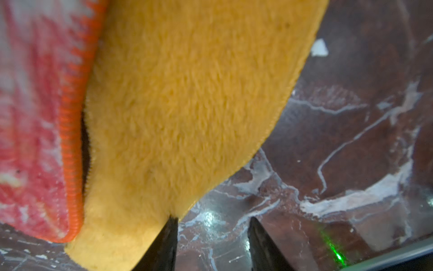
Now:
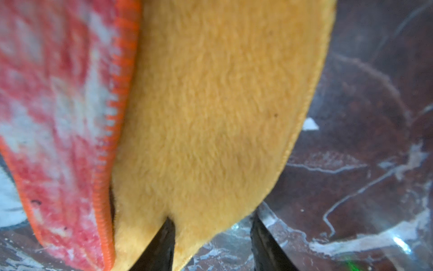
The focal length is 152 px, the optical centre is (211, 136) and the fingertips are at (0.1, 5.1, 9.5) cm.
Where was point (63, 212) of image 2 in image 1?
[16, 145]
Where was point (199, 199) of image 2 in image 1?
[193, 142]
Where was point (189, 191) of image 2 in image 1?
[182, 130]
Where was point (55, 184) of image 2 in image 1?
[7, 100]
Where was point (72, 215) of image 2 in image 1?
[29, 149]
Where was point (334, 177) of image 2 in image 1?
[334, 119]
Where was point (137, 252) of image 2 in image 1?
[113, 216]
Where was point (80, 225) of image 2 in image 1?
[40, 165]
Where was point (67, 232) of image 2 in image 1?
[21, 179]
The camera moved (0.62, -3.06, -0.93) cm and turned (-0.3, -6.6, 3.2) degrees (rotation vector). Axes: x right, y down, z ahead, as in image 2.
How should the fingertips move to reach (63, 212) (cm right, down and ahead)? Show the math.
Match in image 1: (16, 145)
Lens distortion: small
With the camera's turn undone = (16, 145) rotated by (0.3, 6.6, -3.2) degrees = (57, 152)
Shift in y = 152 - 212 = -60 px
Pixels from centre = 152 - 136 = 16 px
Depth = (focal length * move down - pixels from centre * move ahead) / shift = (152 * (-3.06) - 16 * (-0.93)) / (-60) = (-465.12 - (-14.88)) / (-60) = -450.24 / (-60) = 7.5 cm
Right of the camera ≈ -7.3 cm
Down from the camera ≈ 3.5 cm
Offset = (right, down, depth) - fingertips = (-7.3, 3.5, 7.5) - (0.1, 5.1, 9.5) = (-7.4, -1.6, -2.0) cm
Is that point where the fingertips would close? no
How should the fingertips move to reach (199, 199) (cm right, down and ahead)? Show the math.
Match in image 1: (193, 142)
Lens distortion: small
With the camera's turn undone = (193, 142) rotated by (0.3, 6.6, -3.2) degrees = (211, 142)
Shift in y = 142 - 199 = -57 px
Pixels from centre = 142 - 136 = 6 px
Depth = (focal length * move down - pixels from centre * move ahead) / shift = (152 * (-3.06) - 6 * (-0.93)) / (-57) = (-465.12 - (-5.58)) / (-57) = -459.54 / (-57) = 8.1 cm
Right of the camera ≈ -0.6 cm
Down from the camera ≈ 3.1 cm
Offset = (right, down, depth) - fingertips = (-0.6, 3.1, 8.1) - (0.1, 5.1, 9.5) = (-0.7, -2.0, -1.4) cm
Is that point where the fingertips would close? no
